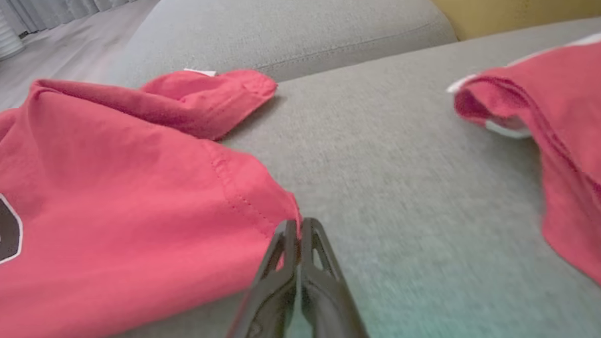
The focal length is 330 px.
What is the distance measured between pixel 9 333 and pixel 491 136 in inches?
9.15

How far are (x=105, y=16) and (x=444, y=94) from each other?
11.295 feet

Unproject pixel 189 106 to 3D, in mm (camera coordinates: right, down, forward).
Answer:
(-76, -42, 229)

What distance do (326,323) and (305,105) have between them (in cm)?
19.7

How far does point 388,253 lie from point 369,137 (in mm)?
83

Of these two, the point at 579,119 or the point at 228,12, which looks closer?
the point at 579,119

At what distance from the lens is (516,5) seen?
406 millimetres

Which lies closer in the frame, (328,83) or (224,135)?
(224,135)

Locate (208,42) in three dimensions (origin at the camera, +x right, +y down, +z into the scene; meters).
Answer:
(-0.132, -0.180, 0.487)

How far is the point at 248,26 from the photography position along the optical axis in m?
0.491

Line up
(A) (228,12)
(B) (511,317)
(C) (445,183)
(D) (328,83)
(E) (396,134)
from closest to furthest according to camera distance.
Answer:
(B) (511,317) → (C) (445,183) → (E) (396,134) → (D) (328,83) → (A) (228,12)

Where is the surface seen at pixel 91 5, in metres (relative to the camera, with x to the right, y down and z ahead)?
(-1.918, -1.501, 3.095)

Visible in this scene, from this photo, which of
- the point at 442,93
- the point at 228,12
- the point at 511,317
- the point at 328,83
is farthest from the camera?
the point at 228,12

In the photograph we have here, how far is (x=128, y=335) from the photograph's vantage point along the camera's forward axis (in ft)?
0.401

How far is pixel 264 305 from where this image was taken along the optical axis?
2.75 inches

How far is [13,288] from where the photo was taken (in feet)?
0.418

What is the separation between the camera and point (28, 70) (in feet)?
6.918

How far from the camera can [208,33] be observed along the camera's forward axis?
0.503 m

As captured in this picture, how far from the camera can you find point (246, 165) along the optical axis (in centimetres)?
15.7

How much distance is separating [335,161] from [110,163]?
12.4cm

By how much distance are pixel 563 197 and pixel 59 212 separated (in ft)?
0.761

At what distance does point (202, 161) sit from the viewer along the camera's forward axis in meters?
0.162

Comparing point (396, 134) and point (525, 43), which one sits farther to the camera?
point (525, 43)
